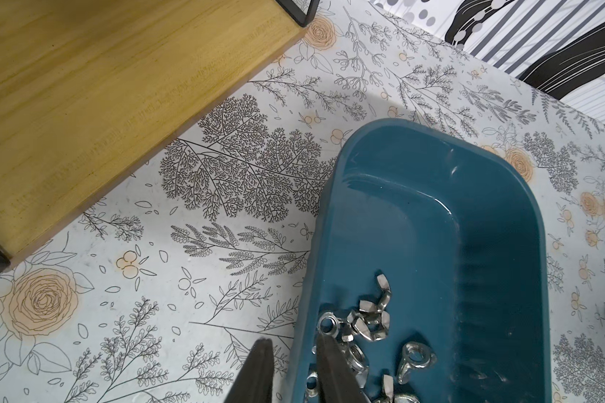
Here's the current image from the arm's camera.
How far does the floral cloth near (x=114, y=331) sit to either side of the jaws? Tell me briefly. Should be 4.5 inches to the left.
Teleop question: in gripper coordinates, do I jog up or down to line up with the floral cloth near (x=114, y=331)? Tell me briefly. It's down in the gripper's frame.
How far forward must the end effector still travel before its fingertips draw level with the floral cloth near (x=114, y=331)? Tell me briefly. About 1.9 inches along the axis.
